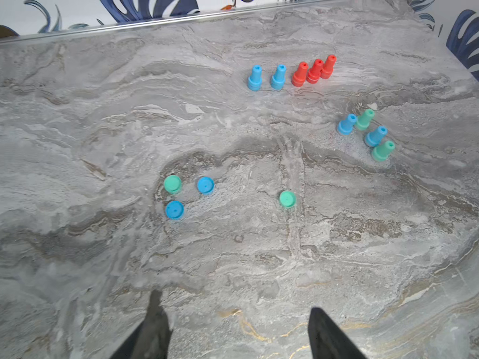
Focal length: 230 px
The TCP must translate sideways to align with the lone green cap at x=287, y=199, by 7.8 cm right.
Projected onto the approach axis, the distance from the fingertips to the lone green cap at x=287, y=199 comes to 25.6 cm.
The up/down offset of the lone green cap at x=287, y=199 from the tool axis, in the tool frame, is 8.4 cm down.
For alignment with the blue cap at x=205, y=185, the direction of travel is left.
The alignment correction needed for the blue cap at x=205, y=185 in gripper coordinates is 5.2 cm left and 6.4 cm down.
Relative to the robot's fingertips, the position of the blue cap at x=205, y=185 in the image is higher.
